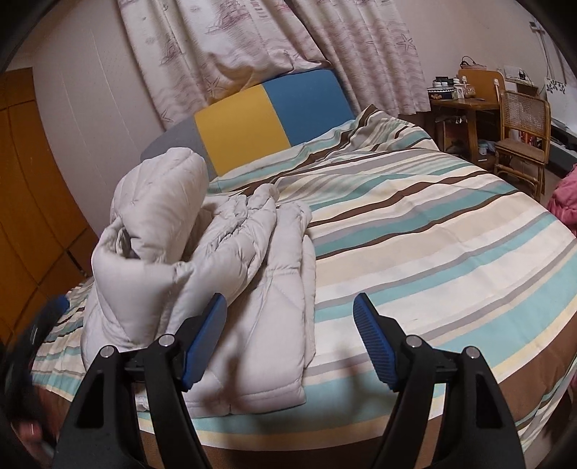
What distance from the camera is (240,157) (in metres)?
0.990

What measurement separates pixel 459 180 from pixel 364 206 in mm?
195

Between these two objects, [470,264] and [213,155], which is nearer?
[470,264]

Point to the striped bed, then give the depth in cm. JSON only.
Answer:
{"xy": [451, 231], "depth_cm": 23.1}

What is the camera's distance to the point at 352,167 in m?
0.456

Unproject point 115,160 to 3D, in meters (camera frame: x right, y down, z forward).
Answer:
(-1.210, -0.573, 1.134)

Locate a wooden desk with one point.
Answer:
(465, 108)

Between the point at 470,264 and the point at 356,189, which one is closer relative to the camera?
the point at 470,264

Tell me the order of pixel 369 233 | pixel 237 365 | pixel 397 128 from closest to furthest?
pixel 237 365
pixel 369 233
pixel 397 128

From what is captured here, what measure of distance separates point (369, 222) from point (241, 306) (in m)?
0.219

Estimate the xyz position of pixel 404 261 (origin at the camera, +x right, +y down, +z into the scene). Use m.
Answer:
(0.133, 0.021, 0.229)

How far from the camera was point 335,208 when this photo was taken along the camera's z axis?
37.2cm

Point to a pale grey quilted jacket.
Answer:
(231, 260)

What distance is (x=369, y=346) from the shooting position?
8.7 centimetres

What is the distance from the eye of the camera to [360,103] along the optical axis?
101.3 centimetres

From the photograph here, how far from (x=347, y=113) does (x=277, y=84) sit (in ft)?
1.271

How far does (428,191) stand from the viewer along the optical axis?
0.304m

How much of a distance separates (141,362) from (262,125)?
42.37 inches

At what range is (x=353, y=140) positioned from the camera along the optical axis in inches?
32.75

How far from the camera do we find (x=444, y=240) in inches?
8.91
